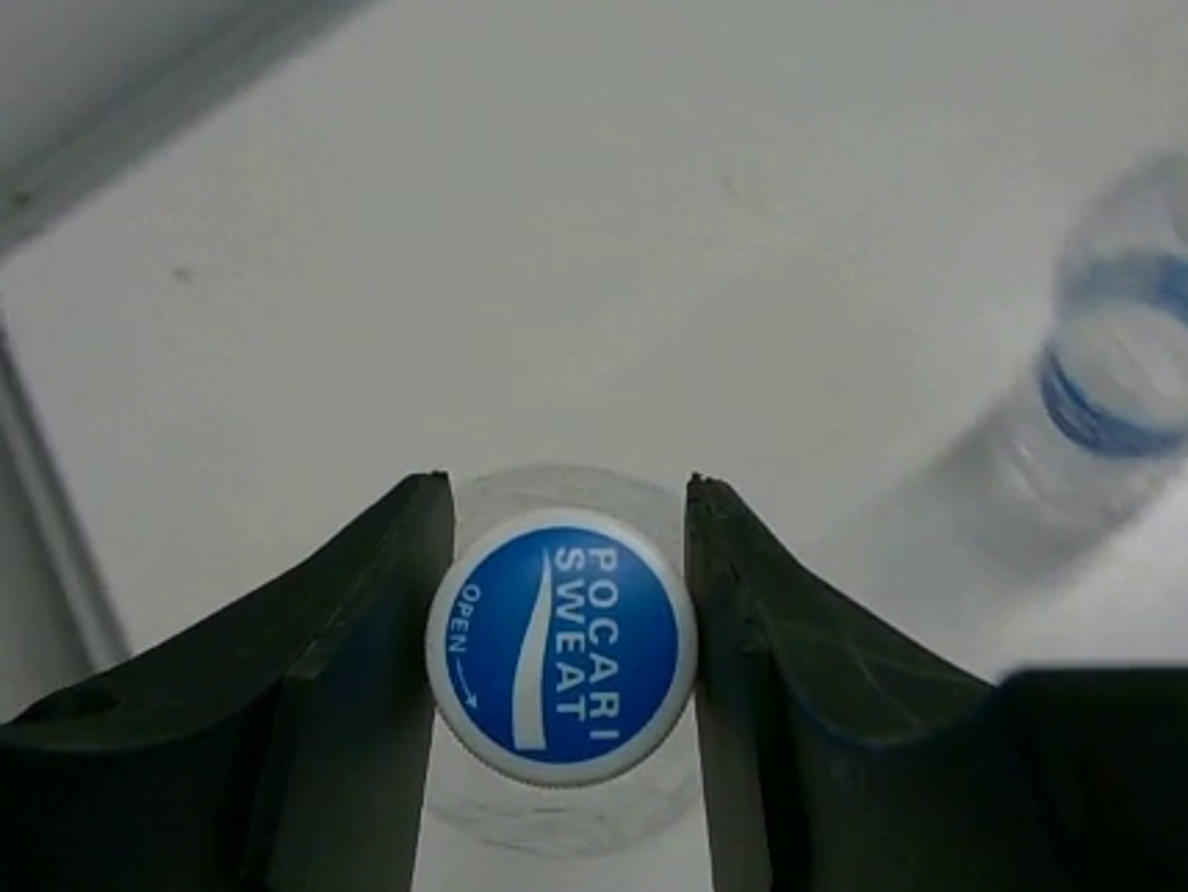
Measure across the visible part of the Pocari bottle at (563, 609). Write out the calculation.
Real size ≈ 16.1 cm
Edge pixels: (563, 466), (563, 854)
Size in pixels = 854 - 466 = 388 px
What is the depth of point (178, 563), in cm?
52.2
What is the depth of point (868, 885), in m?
0.055
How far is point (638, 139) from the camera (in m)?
0.544
